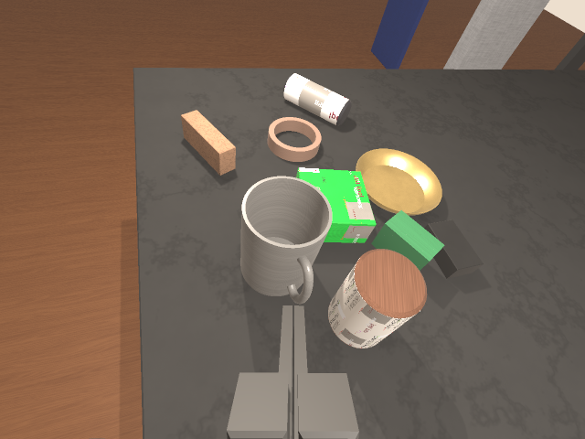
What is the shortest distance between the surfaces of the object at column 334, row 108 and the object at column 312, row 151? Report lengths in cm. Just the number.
4.6
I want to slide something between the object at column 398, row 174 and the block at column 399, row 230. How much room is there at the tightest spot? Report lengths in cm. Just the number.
1.9
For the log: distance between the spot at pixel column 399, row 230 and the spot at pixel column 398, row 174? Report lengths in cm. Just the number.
17.6
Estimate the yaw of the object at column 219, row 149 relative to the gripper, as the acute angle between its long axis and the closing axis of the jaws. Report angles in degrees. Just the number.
48
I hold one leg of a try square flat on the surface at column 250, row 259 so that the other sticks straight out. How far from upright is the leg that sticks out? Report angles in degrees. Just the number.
89
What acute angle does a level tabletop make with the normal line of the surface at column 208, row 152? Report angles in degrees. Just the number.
0
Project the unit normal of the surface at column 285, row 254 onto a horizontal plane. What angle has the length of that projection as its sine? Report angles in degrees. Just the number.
89
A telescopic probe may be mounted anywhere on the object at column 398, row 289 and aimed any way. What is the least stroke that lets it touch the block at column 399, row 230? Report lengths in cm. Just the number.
6.8
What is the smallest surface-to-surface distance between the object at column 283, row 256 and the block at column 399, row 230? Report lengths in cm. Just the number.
10.4
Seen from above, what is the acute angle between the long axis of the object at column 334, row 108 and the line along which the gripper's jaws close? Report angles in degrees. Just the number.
32
